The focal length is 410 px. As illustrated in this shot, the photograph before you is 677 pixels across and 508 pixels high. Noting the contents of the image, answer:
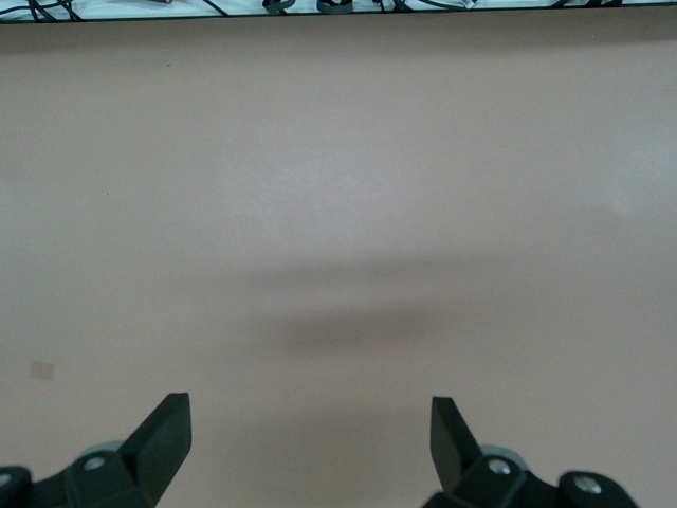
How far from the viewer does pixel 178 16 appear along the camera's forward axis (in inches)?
20.77

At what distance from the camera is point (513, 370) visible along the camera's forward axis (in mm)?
587

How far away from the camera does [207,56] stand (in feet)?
1.760

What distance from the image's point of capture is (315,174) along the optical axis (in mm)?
554

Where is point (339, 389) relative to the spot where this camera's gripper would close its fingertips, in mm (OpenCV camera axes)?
(8, 130, 415)

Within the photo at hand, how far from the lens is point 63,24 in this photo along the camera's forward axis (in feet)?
1.725

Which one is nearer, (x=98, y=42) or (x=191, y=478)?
(x=98, y=42)

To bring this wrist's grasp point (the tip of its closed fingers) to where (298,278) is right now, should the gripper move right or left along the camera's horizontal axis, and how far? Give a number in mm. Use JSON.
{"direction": "left", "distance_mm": 47}

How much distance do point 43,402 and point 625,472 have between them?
2.782 feet

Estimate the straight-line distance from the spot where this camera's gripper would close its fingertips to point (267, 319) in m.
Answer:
0.414

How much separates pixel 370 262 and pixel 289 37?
319 millimetres

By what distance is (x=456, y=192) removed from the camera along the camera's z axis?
564mm

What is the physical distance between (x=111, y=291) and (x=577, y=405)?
2.240 feet

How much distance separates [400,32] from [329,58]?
3.99 inches

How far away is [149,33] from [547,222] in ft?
1.952

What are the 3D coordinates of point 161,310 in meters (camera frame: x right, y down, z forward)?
(-0.247, 0.075, 0.560)

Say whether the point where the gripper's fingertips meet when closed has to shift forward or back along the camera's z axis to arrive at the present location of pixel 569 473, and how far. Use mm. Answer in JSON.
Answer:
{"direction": "back", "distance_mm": 65}

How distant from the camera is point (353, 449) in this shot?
1.923 ft

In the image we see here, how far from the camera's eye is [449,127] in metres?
0.556

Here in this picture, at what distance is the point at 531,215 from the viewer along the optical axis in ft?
1.872

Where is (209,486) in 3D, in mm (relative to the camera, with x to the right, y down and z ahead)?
(-188, 331, 582)

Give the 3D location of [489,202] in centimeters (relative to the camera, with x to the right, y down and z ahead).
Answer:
(20.5, -7.3, 56.7)

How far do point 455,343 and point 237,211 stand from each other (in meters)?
0.355
